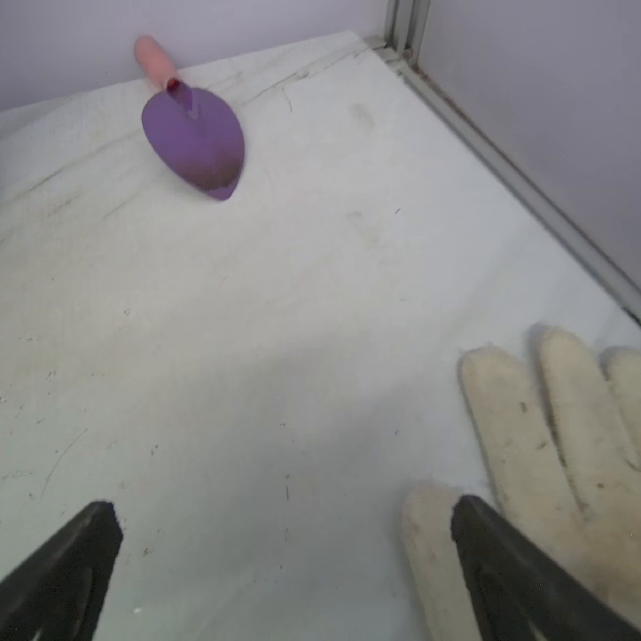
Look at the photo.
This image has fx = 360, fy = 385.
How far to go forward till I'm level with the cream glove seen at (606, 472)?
~4.4 cm
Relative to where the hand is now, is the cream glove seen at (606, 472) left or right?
Right
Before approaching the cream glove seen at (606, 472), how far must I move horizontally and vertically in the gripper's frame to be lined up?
Right 13.4 cm, then down 3.4 cm
